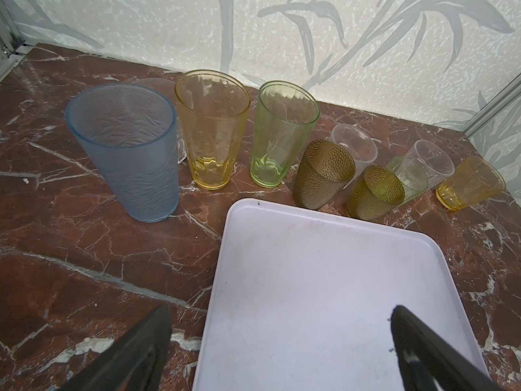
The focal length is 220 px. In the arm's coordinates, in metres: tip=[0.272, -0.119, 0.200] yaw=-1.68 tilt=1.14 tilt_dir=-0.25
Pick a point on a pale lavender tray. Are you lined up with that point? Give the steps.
Pale lavender tray: at (309, 288)
Going straight down, the gripper lands at: (230, 350)
Error right in the image ≈ 0.097 m
Error up in the image ≈ 0.069 m
Image right, in the arm's axes = (cos(yaw), sin(yaw)) = (cos(-1.68), sin(-1.68)) = (-0.109, -0.994)
Image up, in the arm's axes = (-sin(yaw), cos(yaw)) = (0.994, -0.109)
Move = error right · image right + error up · image up = 0.097 · (-0.109, -0.994) + 0.069 · (0.994, -0.109) = (0.058, -0.104) m
Target = tip + move = (0.272, -0.119) + (0.058, -0.104) = (0.330, -0.223) m
Distance to move = √(0.058² + (-0.104)²) = 0.119 m
Lined up (within 0.02 m)? 0.119 ≥ 0.02, so no
